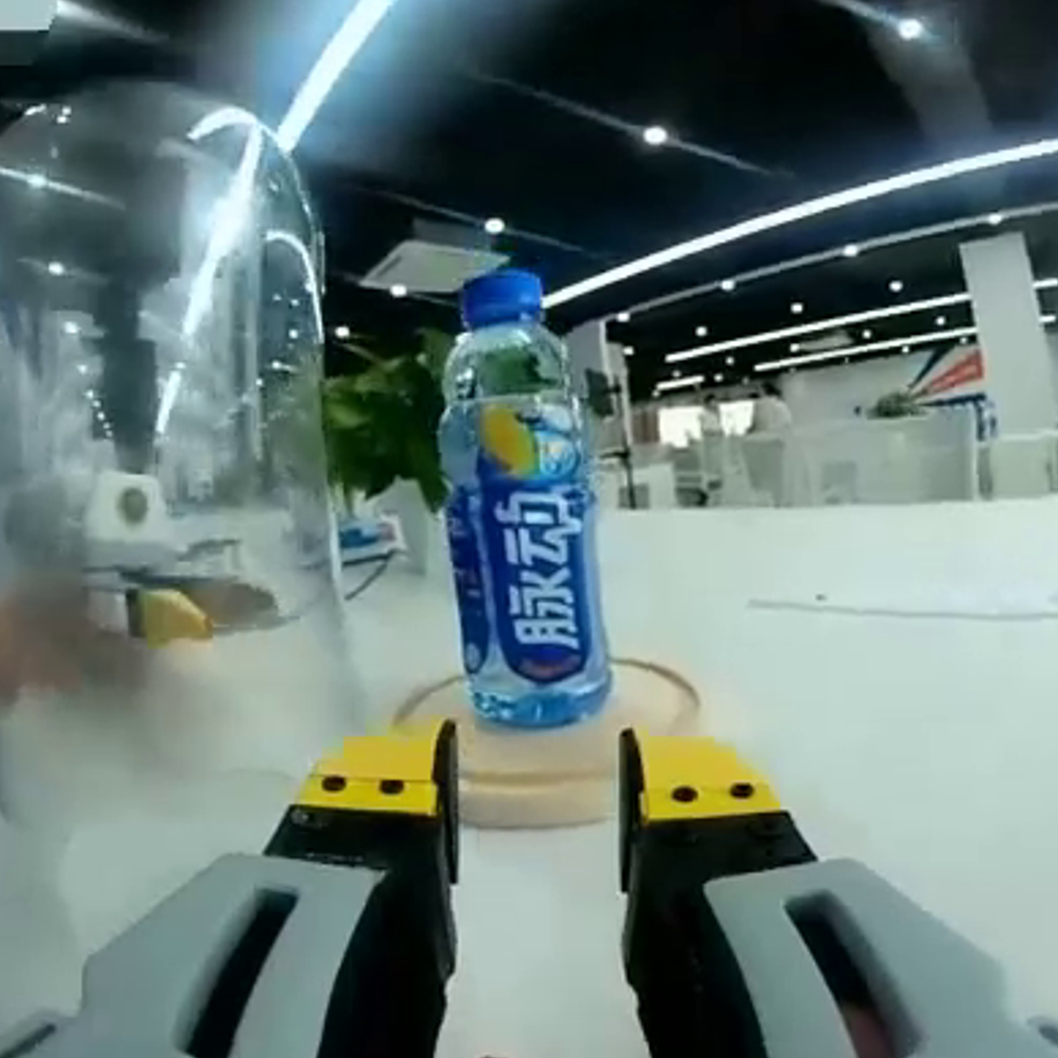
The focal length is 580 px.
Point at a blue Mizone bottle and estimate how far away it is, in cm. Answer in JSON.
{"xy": [522, 511], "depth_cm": 23.9}
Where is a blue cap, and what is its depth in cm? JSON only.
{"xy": [503, 295], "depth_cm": 25.9}
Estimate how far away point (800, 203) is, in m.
3.529
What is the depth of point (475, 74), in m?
2.461
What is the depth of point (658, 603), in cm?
50.3
